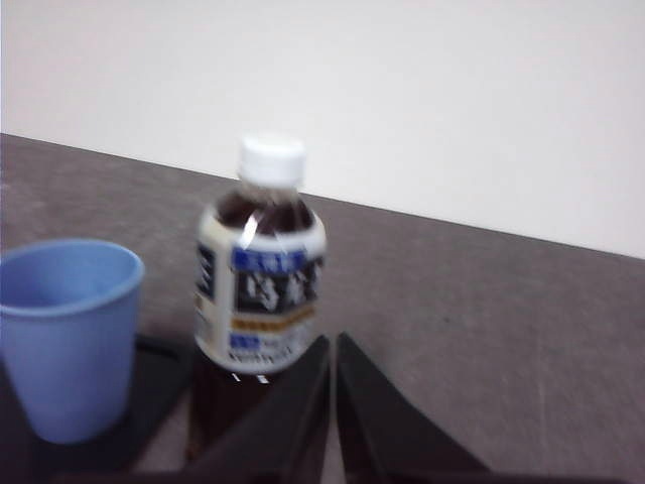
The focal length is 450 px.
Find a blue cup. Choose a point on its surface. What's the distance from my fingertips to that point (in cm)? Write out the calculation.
Where the fingertips would meet: at (334, 349), depth ≈ 12.3 cm
Blue cup: at (68, 289), depth ≈ 30.1 cm
Ahead = object depth − fingertip depth = 30.1 − 12.3 = 17.8 cm
Right of the fingertips ≈ -17.4 cm
Down from the fingertips ≈ 0.3 cm
Straight-line distance = √(ahead² + right² + down²) = √(17.8² + (-17.4)² + 0.3²) = 24.9 cm
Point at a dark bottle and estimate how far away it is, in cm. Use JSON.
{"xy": [260, 239], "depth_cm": 19.8}
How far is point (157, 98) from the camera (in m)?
0.73
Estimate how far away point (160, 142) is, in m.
0.76
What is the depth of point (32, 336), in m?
0.23
